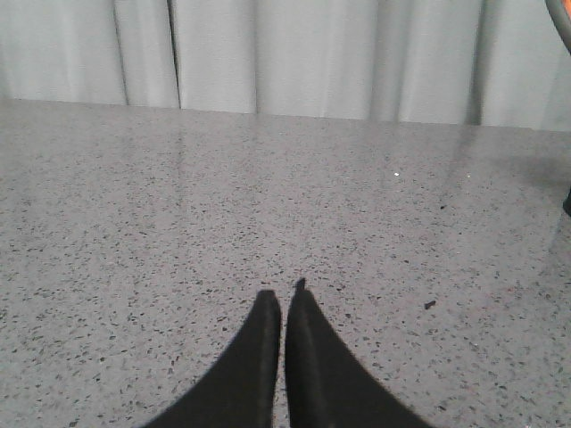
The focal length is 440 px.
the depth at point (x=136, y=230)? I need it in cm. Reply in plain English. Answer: It's about 31.4cm away.
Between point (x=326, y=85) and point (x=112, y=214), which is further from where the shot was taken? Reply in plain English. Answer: That's point (x=326, y=85).
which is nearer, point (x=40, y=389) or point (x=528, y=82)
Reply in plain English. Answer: Point (x=40, y=389) is in front.
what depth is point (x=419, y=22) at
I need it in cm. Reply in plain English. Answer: Roughly 56.1cm.
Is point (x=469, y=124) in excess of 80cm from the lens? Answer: Nope.
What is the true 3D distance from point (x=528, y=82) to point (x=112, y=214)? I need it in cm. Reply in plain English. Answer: Somewhere around 55.0cm.
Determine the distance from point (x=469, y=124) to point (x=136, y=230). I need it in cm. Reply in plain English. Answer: roughly 49.4cm
